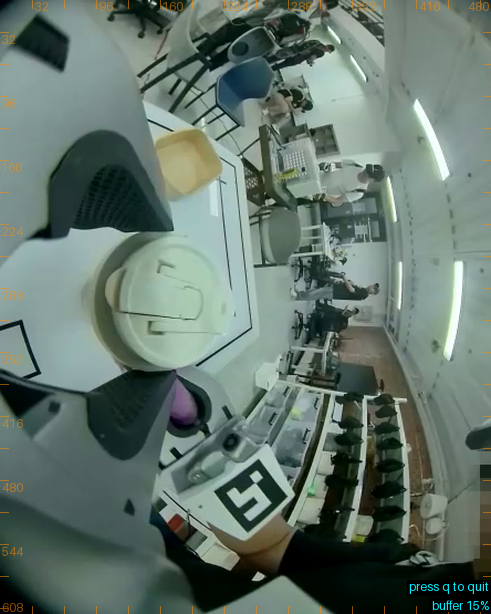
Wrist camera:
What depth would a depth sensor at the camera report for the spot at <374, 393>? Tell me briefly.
2.12m or so.

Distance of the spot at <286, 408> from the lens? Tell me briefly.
1.99m, roughly.

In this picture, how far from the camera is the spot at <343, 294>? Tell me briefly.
The depth is 3.08m.

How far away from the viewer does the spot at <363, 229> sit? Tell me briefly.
The spot at <363, 229> sits about 4.83m away.

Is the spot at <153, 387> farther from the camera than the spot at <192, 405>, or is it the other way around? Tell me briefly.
Looks like the spot at <192, 405>.

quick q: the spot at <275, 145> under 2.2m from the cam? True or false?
true

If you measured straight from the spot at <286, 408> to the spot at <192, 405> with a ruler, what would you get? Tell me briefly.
2.29m or so.

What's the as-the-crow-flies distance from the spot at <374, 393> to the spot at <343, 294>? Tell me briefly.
I'd say 1.91m.

